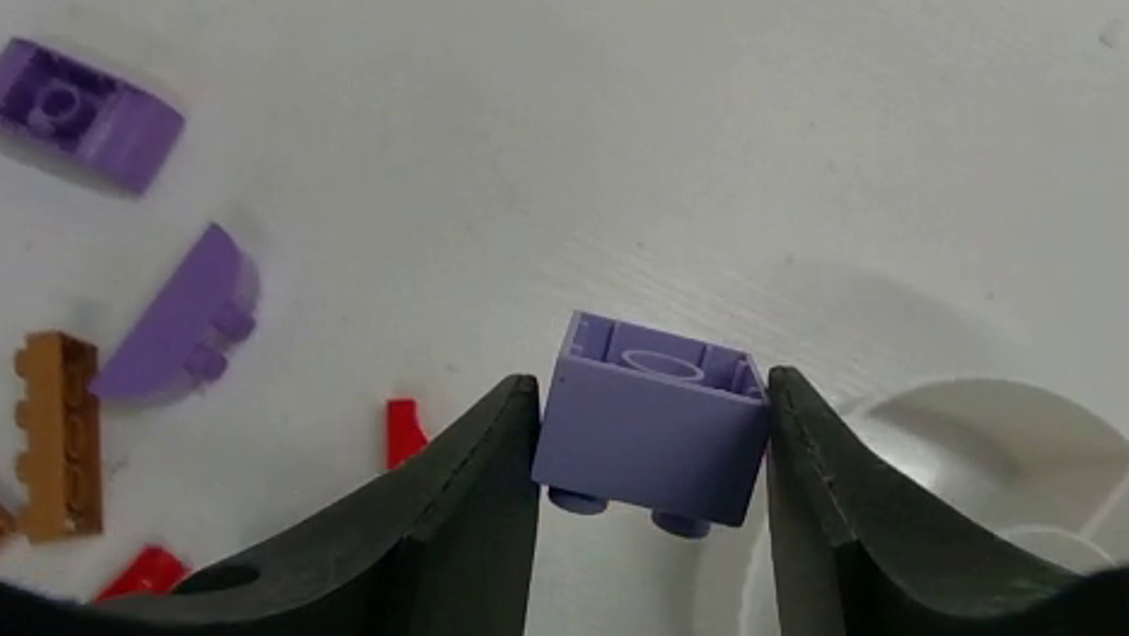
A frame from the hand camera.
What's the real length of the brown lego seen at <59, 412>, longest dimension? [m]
0.061 meters
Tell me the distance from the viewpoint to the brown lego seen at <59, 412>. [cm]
28.5 centimeters
